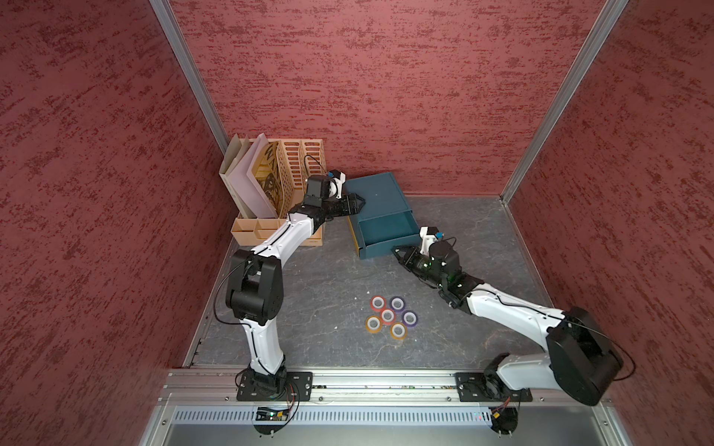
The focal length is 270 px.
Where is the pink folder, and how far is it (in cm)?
(255, 206), 99.8 cm
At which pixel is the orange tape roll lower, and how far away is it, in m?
(398, 330), 0.860 m
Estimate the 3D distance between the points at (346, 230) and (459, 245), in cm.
45.9
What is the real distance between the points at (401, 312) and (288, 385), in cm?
39.4
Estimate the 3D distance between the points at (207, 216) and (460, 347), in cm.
96.0
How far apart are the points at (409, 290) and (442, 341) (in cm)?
19.0
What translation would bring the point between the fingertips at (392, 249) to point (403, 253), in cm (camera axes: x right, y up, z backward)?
2.9, -1.0, 2.9
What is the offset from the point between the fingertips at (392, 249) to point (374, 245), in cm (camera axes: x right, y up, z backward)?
-5.7, 1.5, 3.0
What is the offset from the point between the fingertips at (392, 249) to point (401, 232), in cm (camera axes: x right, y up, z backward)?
3.7, 4.9, -8.1
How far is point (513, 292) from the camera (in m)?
0.943
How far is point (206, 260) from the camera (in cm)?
95.2
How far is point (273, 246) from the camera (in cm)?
55.3
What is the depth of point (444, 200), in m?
1.229
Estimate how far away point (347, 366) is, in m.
0.792
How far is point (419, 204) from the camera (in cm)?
121.3
